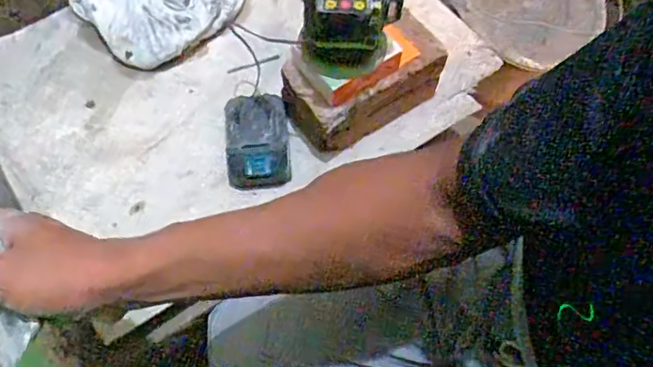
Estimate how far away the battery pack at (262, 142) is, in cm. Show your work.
Opposite edges: (258, 94), (258, 188)
Actual span ≈ 11.6 cm
Apparent span = 188 − 94 = 94 px
Focal length ≈ 530 px
Distance from the camera = focal length × actual span / apparent span = 530 × 11.6 / 94 = 65.4 cm
